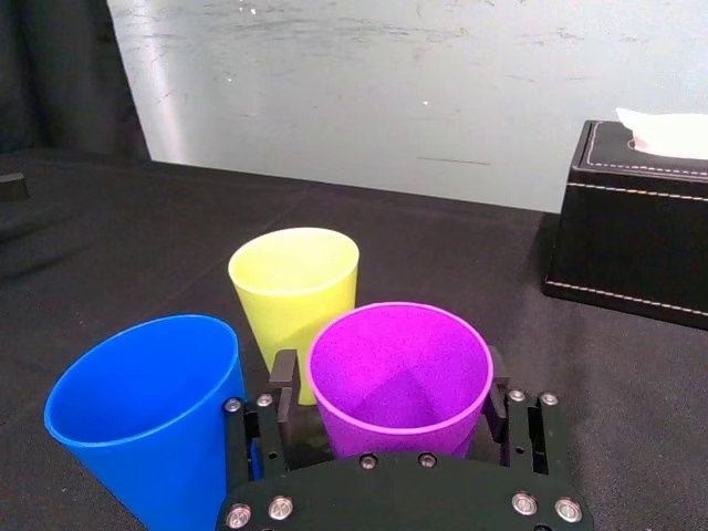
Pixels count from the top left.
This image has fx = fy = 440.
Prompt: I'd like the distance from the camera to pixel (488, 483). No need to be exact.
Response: approximately 0.12 metres

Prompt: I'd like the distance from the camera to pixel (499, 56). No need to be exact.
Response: approximately 0.60 metres

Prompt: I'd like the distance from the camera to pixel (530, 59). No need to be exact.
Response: approximately 0.59 metres

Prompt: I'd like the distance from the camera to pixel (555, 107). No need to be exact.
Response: approximately 0.60 metres

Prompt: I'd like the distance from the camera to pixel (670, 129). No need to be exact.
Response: approximately 0.27 metres

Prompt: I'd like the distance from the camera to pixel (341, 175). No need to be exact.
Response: approximately 0.82 metres

